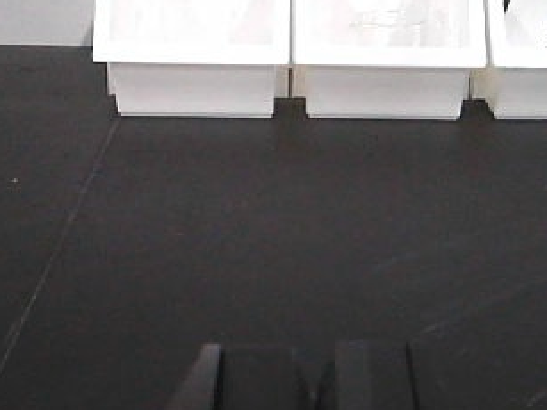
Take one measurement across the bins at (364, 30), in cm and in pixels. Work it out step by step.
True size ≈ 15.0 cm
Opposite edges: (293, 30), (481, 30)
Size in pixels = 481 - 293 = 188 px
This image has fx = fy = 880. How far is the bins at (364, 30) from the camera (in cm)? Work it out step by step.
Depth = focal length · true size / size in pixels = 880 · 15.0 / 188 = 70.2 cm
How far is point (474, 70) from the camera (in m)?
0.695
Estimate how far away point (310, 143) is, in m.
0.674
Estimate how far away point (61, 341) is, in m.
0.426
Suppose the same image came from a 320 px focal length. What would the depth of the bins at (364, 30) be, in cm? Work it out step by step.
Depth = focal length · true size / size in pixels = 320 · 15.0 / 188 = 25.5 cm
